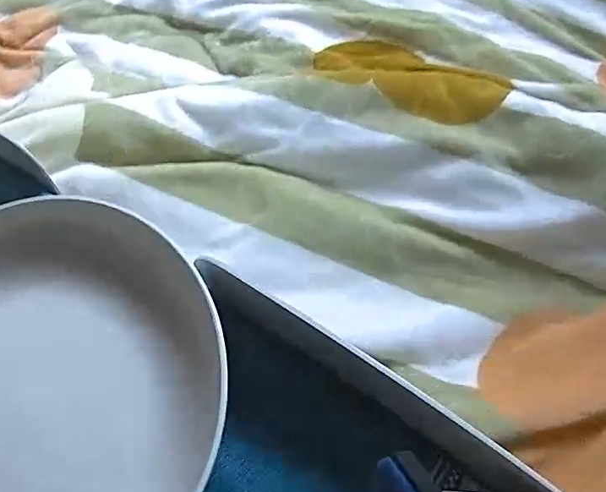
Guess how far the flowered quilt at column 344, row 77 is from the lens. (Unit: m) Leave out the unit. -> 0.44
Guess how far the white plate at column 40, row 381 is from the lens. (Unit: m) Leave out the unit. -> 0.18
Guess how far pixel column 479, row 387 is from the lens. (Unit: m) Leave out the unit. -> 0.36
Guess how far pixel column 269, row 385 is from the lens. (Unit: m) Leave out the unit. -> 0.18
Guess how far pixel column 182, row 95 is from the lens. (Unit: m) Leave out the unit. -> 0.46
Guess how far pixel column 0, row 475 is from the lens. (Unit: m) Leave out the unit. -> 0.16
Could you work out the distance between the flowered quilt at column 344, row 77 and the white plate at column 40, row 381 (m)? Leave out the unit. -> 0.36
